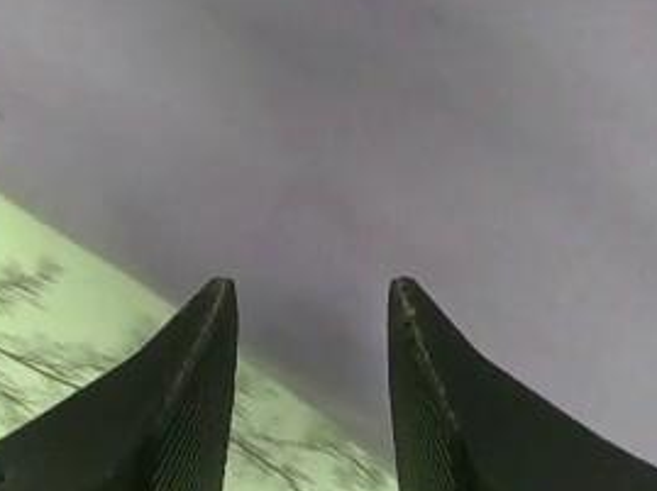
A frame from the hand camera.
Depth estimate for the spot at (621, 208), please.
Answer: Depth: 17.6 centimeters.
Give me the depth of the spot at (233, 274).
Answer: I'd estimate 17.7 centimeters.
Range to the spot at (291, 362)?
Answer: Its depth is about 18.6 centimeters.
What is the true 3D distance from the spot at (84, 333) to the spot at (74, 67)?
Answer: Somewhere around 5.4 centimeters.
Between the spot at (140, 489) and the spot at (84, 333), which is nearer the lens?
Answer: the spot at (140, 489)
